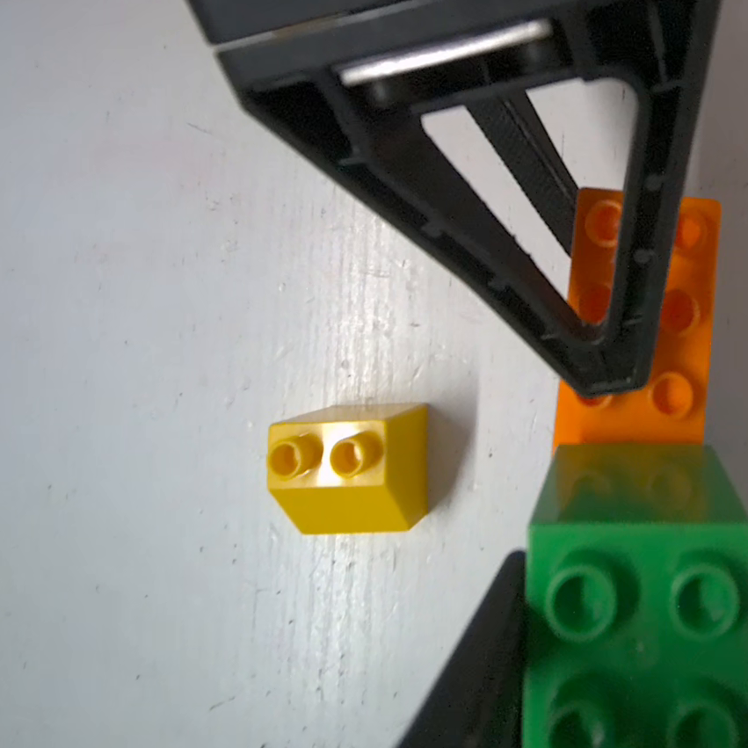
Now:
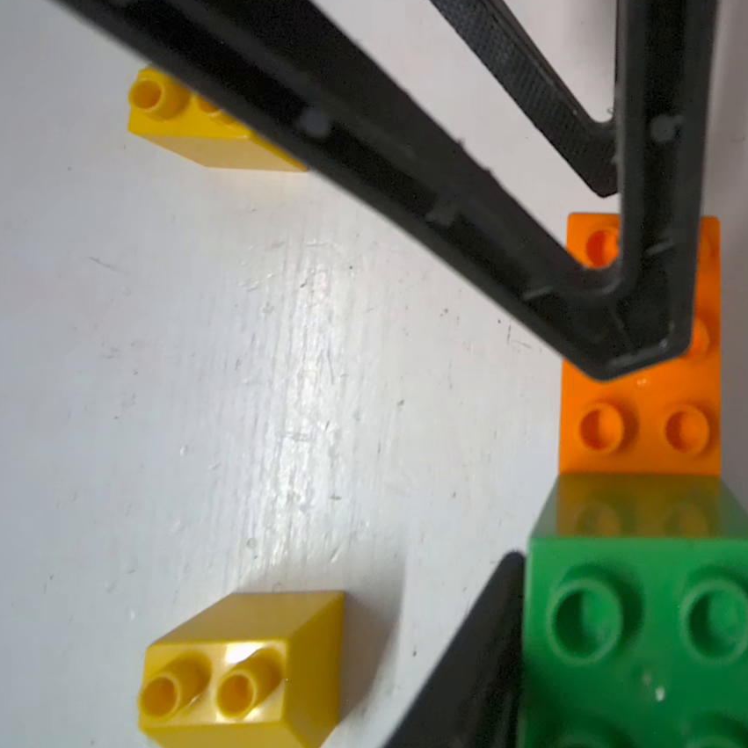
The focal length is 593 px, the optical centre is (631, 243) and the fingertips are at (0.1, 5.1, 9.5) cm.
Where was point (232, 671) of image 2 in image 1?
[341, 441]
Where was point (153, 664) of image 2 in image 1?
[275, 437]
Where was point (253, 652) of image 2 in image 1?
[357, 431]
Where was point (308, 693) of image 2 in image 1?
[403, 474]
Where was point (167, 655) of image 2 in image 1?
[286, 432]
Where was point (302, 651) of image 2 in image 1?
[397, 437]
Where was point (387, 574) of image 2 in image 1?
[463, 389]
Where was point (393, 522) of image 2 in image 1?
[466, 345]
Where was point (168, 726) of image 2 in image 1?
[291, 488]
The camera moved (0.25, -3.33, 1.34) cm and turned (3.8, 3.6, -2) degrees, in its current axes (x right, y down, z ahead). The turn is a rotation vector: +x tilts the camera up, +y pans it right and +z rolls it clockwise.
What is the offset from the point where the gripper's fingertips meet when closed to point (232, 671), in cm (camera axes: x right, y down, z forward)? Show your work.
Match in image 1: (341, 441)
Lens distortion: small
Without the rotation = (341, 441) rotated by (-3.8, -3.6, 2) degrees = (277, 482)
Disparity in y = 482 - 671 = -189 px
Pixels from centre = 482 - 243 = 239 px
Depth = (focal length * move down - pixels from centre * move ahead) / disparity = (593 * (-3.33) - 239 * 1.34) / (-189) = (-1974.69 - 320.26) / (-189) = -2294.95 / (-189) = 12.1 cm
Right of the camera: about -8.2 cm
Down from the camera: about 8.2 cm
Offset = (right, down, depth) - fingertips = (-8.2, 8.2, 12.1) - (0.1, 5.1, 9.5) = (-8.3, 3.1, 2.6) cm
Between the fingers? no
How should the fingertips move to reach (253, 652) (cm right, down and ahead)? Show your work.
Match in image 1: (357, 431)
Lens distortion: small
Without the rotation = (357, 431) rotated by (-3.8, -3.6, 2) degrees = (296, 471)
Disparity in y = 471 - 652 = -181 px
Pixels from centre = 471 - 243 = 228 px
Depth = (focal length * move down - pixels from centre * move ahead) / disparity = (593 * (-3.33) - 228 * 1.34) / (-181) = (-1974.69 - 305.52) / (-181) = -2280.21 / (-181) = 12.6 cm
Right of the camera: about -8.1 cm
Down from the camera: about 8.1 cm
Offset = (right, down, depth) - fingertips = (-8.1, 8.1, 12.6) - (0.1, 5.1, 9.5) = (-8.2, 3.0, 3.1) cm
Between the fingers? no
